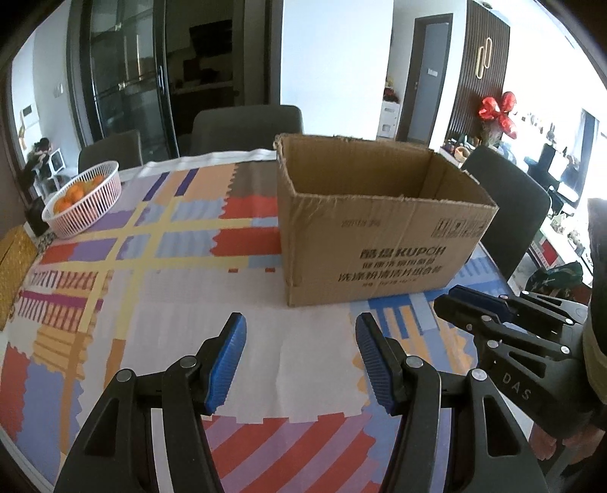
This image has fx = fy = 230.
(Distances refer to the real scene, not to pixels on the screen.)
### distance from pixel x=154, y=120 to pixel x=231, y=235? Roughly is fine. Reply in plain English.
Around 1501 millimetres, point to point.

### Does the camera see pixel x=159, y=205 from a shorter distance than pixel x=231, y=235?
No.

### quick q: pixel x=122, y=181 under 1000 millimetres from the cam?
Yes.

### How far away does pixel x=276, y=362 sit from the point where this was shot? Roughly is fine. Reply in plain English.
Maybe 224 millimetres.

